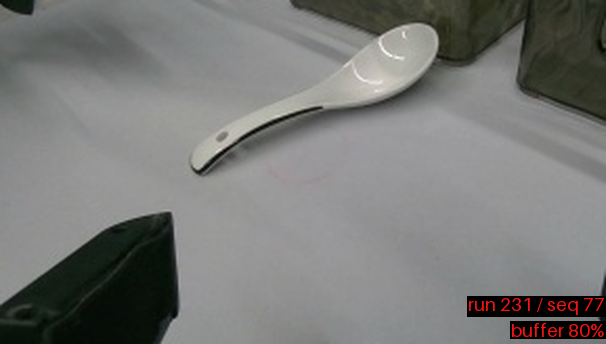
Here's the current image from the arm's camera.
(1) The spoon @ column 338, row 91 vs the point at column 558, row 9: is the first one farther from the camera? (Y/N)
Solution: Y
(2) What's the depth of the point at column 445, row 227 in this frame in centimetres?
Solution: 17.1 cm
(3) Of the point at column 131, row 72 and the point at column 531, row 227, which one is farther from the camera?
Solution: the point at column 131, row 72
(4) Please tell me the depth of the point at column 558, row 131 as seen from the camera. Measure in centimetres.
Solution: 19.3 cm
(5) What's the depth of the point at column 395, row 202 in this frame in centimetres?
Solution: 18.5 cm
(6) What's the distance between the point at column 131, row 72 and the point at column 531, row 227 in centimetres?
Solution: 26.1 cm
